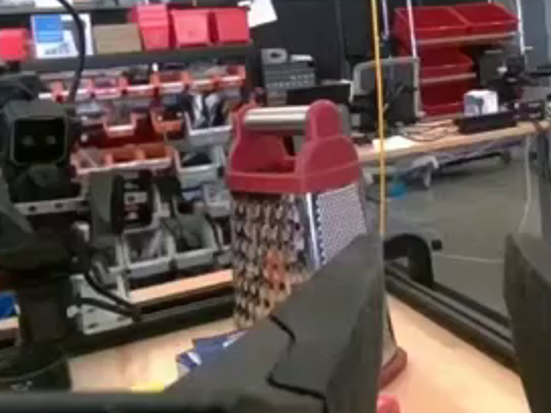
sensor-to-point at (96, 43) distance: 2.25 m
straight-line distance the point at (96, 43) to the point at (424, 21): 3.02 m
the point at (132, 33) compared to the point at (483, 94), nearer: the point at (132, 33)
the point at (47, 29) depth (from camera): 2.38 m
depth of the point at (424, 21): 4.63 m
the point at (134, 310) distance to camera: 0.77 m
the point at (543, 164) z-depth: 3.02 m
